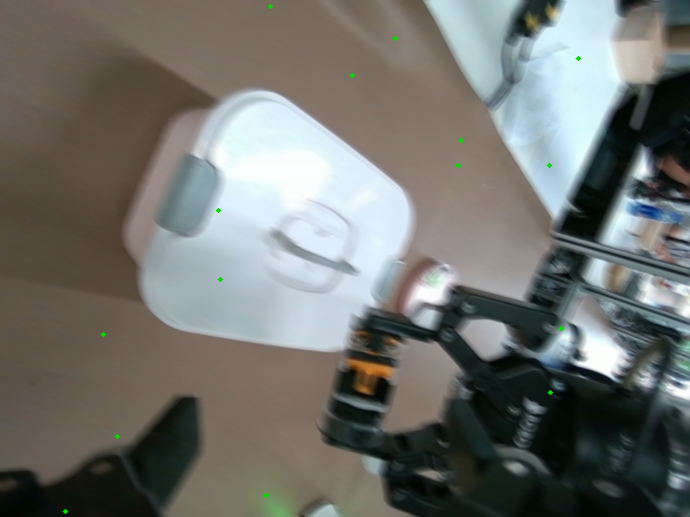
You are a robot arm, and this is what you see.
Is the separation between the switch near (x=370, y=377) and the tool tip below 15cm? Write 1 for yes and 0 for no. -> 1
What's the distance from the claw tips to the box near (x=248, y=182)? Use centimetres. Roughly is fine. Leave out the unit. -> 27
